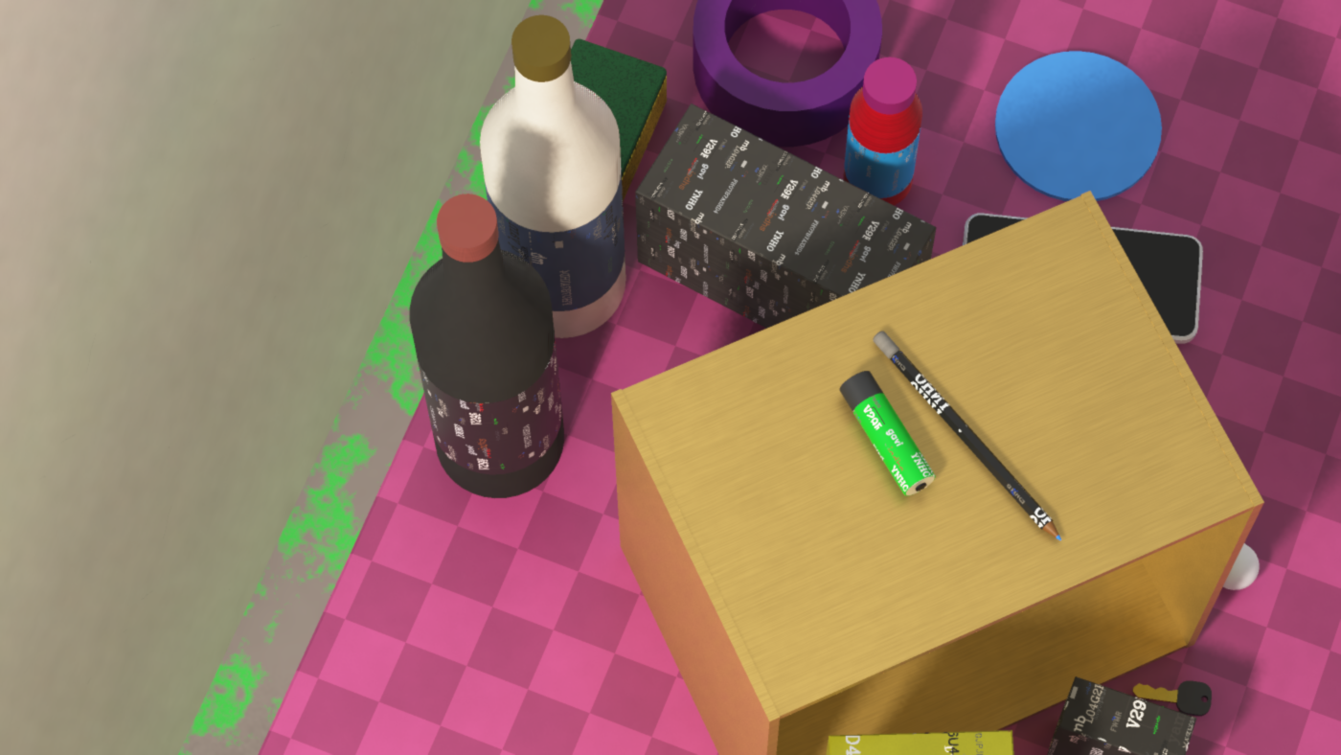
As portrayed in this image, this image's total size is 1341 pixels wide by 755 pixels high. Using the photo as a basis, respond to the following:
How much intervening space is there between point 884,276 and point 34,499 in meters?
0.54

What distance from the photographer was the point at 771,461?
1.61 m

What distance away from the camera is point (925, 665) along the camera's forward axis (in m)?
1.81

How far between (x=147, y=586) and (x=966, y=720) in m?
0.69

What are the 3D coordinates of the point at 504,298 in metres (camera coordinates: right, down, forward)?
(-0.086, -0.041, 1.654)

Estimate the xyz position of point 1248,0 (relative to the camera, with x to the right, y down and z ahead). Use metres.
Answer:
(0.358, -0.234, 1.978)

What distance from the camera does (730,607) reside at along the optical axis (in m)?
1.58

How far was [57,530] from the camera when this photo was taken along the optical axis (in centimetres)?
199.8

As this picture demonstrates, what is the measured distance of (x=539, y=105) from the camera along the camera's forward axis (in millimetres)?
1665

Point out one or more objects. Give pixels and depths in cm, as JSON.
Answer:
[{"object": "box", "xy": [765, 224], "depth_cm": 181.4}, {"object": "battery", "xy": [887, 433], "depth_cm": 159.7}]

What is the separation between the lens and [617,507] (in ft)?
6.08

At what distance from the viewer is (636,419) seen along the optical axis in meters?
1.62

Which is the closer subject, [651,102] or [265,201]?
[651,102]

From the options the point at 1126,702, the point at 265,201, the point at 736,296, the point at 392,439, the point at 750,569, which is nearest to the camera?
the point at 750,569

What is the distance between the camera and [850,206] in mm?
1818

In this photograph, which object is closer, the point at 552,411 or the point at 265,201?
the point at 552,411

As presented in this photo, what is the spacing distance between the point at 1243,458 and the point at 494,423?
17.60 inches

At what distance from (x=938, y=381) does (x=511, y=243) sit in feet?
0.95
